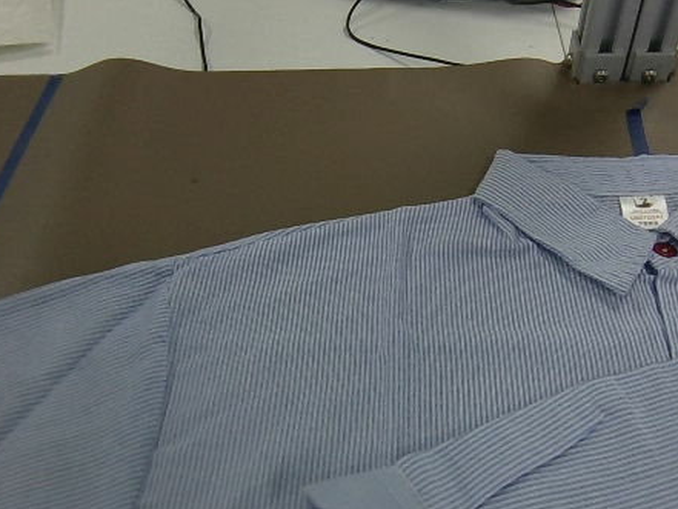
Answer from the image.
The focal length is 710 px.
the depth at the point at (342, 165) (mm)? 448 mm
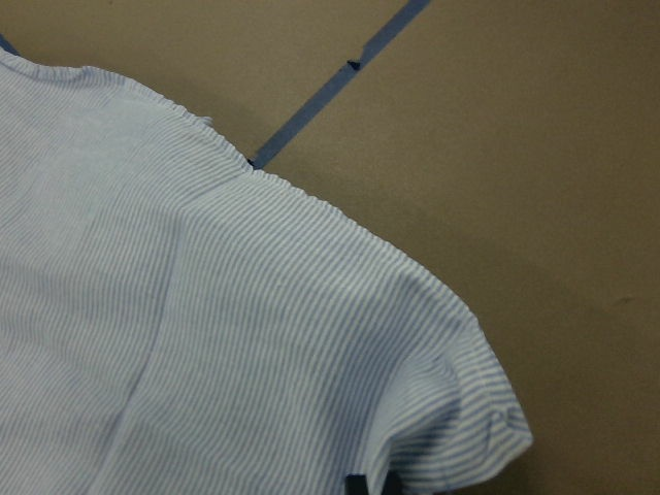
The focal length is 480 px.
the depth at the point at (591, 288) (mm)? 177 mm
